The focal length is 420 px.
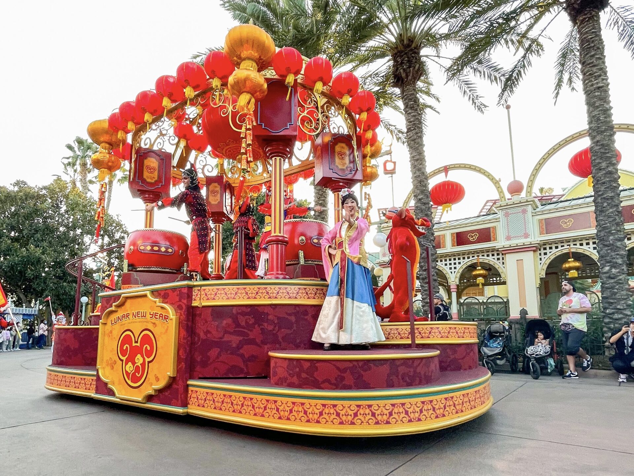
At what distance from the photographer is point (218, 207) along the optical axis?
26.9 feet

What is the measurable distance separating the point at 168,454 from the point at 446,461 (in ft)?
7.29

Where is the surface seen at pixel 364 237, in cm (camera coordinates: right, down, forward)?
(58, 0, 504)

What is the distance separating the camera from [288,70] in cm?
540

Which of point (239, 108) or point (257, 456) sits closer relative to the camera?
point (257, 456)

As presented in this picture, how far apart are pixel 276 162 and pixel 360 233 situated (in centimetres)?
158

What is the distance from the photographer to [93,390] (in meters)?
5.55

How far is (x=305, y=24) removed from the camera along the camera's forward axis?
1305cm

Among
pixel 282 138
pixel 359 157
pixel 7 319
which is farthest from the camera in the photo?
pixel 7 319

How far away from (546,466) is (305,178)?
22.0 feet

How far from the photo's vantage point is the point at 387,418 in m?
3.40

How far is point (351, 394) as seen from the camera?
3.41 meters

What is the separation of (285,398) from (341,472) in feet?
2.68

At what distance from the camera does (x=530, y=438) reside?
388cm

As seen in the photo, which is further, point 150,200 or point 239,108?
point 150,200

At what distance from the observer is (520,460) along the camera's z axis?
3221 mm

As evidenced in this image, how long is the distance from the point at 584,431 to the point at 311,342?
287 cm

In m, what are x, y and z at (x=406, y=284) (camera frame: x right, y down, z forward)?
(1.19, 0.61, 5.55)

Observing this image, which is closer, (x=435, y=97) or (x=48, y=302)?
(x=435, y=97)

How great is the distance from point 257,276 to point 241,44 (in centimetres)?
375

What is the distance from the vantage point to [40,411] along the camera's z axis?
5.18 metres

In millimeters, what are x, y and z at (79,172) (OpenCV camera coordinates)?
(-17296, -4748, 30344)

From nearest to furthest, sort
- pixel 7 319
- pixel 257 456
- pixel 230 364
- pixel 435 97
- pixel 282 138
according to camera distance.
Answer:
pixel 257 456 < pixel 230 364 < pixel 282 138 < pixel 435 97 < pixel 7 319
